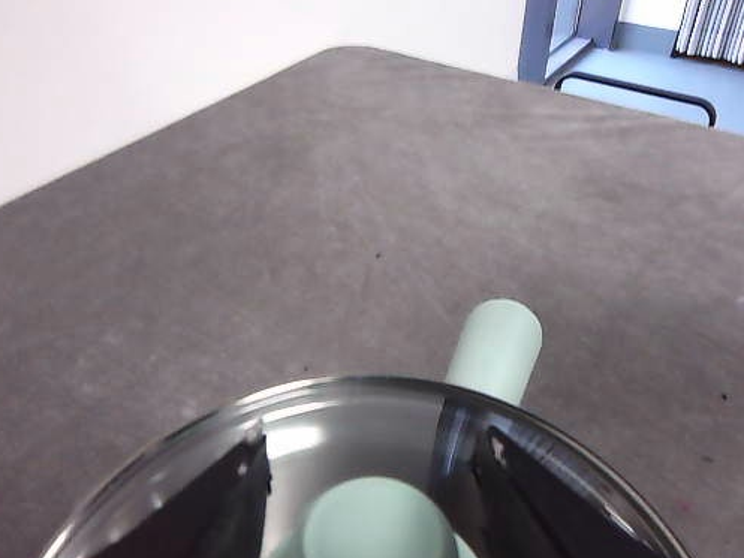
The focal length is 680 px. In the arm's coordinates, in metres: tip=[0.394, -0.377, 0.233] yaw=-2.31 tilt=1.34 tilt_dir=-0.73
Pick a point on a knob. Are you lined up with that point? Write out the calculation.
Knob: pixel (377, 557)
Going straight down, the gripper lands at: (381, 485)
Gap right in the picture ≈ -0.001 m
Gap up in the picture ≈ -0.014 m
Picture right, in the arm's axes = (cos(yaw), sin(yaw)) = (cos(-2.31), sin(-2.31)) = (-0.674, -0.739)
Picture up, in the arm's axes = (-sin(yaw), cos(yaw)) = (0.739, -0.674)
Move = gap right × picture right + gap up × picture up = -0.001 × (-0.674, -0.739) + (-0.014) × (0.739, -0.674) = (-0.010, 0.010) m
Goal = tip + move = (0.394, -0.377) + (-0.010, 0.010) = (0.384, -0.367) m
Distance to move = √((-0.010)² + 0.010²) = 0.014 m
Lined up (within 0.02 m)? 0.014 < 0.02, so yes
